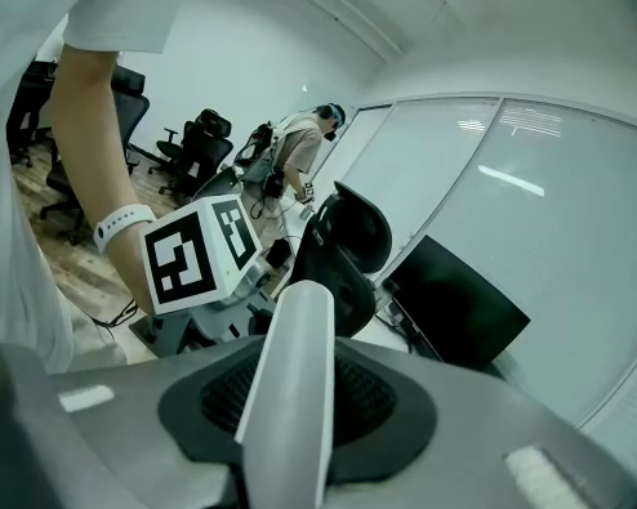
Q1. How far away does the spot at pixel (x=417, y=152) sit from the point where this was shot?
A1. 54.8 inches.

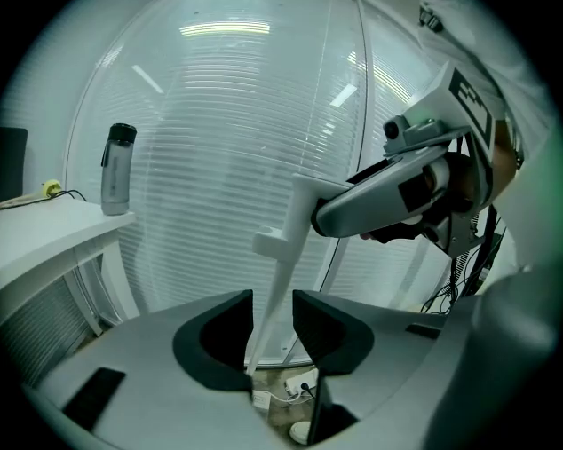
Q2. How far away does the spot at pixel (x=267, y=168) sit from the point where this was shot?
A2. 12.6 inches.

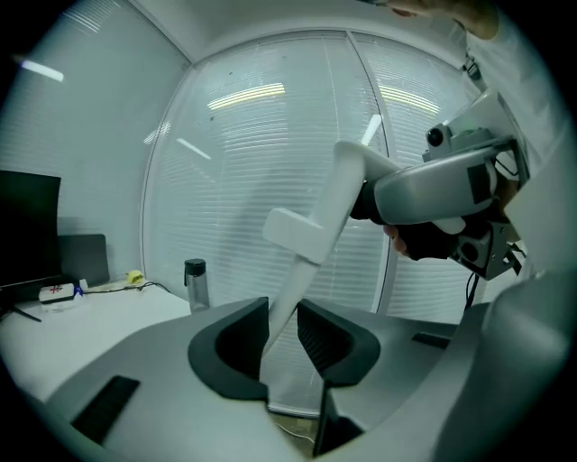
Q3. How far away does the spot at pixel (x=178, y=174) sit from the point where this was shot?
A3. 20.3 inches.

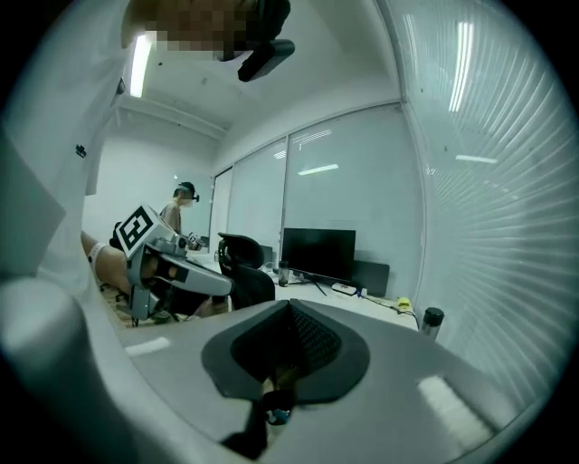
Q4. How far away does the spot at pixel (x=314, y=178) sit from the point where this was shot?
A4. 49.4 inches.

